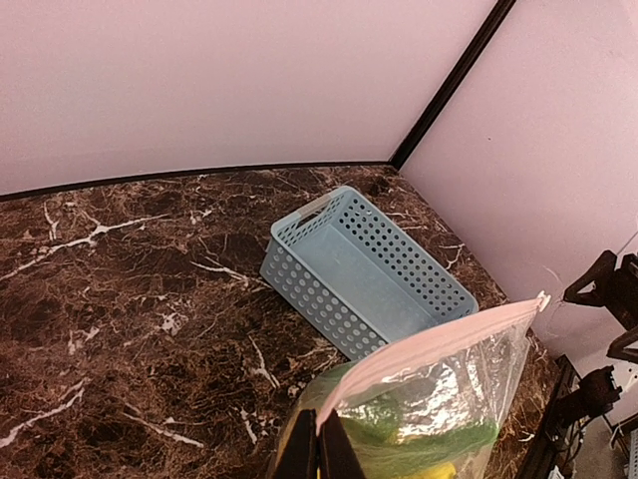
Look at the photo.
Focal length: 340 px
Kindly provide the distance between pixel column 89, row 186 and pixel column 558, row 16. Report lengths in cm. No need to be exact. Return JSON.
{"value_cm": 104}
How far back from the lens is pixel column 354, row 235? Report lengths in cm. No need to be exact. Return JSON.
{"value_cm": 58}
Of pixel column 153, row 177 and pixel column 178, row 387, which has the smaller depth? Return JSON.
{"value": "pixel column 178, row 387"}
Tell me which of pixel column 525, row 213 and pixel column 318, row 373 is more distant from the lens. Return JSON.
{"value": "pixel column 525, row 213"}
Distance of pixel column 525, row 213 relative to pixel column 354, row 235? Report lengths in cm. No need to be exact. Return JSON.
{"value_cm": 48}
Compute the depth of pixel column 558, row 16 in camera coordinates. Report lengths in cm. No need to be exact. Return JSON.
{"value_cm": 54}
What's the z-distance of pixel column 89, row 186 from the camera? Report lengths in cm. No need to be exact. Return JSON.
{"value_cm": 43}
